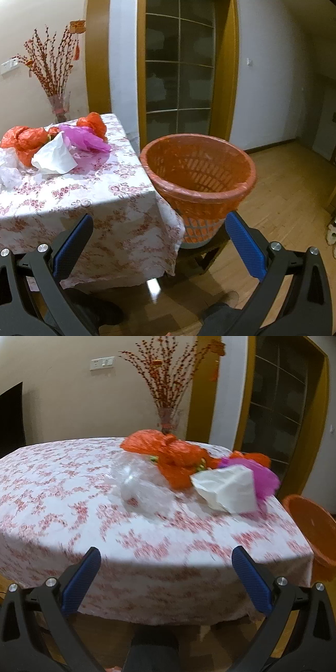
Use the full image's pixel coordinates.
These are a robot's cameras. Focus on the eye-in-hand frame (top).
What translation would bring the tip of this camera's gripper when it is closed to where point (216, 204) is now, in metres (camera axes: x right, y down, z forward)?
(0.091, 0.028, 0.140)

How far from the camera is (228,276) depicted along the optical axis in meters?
0.75

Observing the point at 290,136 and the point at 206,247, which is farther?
the point at 290,136

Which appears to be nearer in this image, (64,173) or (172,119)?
(64,173)

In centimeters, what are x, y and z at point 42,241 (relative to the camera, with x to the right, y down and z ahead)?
(-23.8, 14.2, 20.8)

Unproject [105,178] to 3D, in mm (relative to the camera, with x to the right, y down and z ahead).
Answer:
(-115, 19, 277)

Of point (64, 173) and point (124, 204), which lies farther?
point (64, 173)

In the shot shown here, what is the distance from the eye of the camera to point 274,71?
154.9 centimetres

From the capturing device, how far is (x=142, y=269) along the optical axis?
401 mm

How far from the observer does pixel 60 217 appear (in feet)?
0.68

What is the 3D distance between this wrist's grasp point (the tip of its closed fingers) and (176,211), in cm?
16.4

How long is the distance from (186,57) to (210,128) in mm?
901

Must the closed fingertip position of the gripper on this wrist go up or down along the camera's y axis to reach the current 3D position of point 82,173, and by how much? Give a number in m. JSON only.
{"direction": "up", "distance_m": 0.025}

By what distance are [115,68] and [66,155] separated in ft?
3.11

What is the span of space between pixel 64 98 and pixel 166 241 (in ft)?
2.61

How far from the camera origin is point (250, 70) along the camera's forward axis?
4.556ft

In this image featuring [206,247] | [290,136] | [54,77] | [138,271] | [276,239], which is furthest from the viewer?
[290,136]

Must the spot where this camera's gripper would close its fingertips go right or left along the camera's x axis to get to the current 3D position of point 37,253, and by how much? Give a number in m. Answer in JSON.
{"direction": "left", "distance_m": 0.060}

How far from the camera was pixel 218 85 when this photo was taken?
5.112ft

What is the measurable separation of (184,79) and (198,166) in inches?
51.20

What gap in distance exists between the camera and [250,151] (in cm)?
207.5

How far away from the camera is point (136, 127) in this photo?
121.7 centimetres

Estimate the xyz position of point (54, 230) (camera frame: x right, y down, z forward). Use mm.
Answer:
(-197, 111, 212)

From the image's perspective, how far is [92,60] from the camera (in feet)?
2.61

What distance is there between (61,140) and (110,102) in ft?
2.92

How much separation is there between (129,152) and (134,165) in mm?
60

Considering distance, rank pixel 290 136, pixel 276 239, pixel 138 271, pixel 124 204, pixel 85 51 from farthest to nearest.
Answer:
pixel 290 136
pixel 276 239
pixel 85 51
pixel 138 271
pixel 124 204
